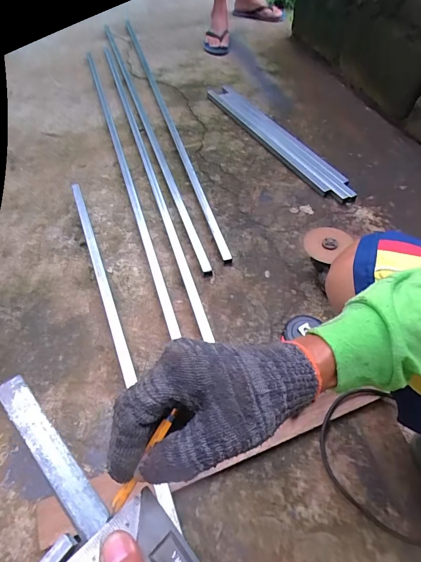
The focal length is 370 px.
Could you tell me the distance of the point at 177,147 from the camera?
3.420ft

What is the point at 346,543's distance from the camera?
48.9cm

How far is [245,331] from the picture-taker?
27.20 inches

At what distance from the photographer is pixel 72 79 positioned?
1.222 metres

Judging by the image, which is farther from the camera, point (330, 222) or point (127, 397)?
point (330, 222)

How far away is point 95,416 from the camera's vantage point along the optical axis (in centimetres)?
60.4

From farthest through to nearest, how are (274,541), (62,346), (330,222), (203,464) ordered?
1. (330,222)
2. (62,346)
3. (274,541)
4. (203,464)

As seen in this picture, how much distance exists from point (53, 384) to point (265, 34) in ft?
5.015

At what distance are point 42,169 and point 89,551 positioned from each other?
0.990 meters

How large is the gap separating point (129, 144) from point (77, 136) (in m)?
0.182

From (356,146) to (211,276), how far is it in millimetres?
599

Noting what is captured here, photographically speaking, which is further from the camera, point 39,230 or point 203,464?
point 39,230

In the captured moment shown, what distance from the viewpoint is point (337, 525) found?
0.502 metres

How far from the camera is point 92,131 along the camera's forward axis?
1.114m

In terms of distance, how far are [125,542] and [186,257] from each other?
608mm

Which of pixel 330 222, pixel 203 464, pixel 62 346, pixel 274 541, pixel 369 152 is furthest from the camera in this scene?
pixel 369 152

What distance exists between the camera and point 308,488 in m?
0.532

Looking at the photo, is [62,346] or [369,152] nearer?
[62,346]

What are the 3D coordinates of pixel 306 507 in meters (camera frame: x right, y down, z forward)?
(0.136, 0.320, 0.516)

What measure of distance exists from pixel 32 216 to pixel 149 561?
2.781ft

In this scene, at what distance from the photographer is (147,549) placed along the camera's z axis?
0.766ft

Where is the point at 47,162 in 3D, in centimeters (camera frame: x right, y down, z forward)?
(-45.7, -33.2, 102.2)

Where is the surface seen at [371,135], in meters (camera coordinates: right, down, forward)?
(0.466, -0.418, 1.053)
